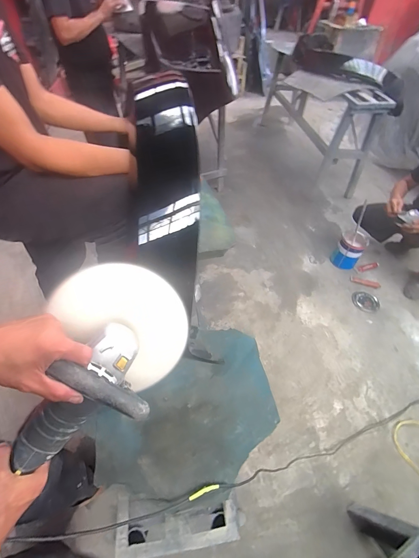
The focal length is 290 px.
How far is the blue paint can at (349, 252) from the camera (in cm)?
165.1
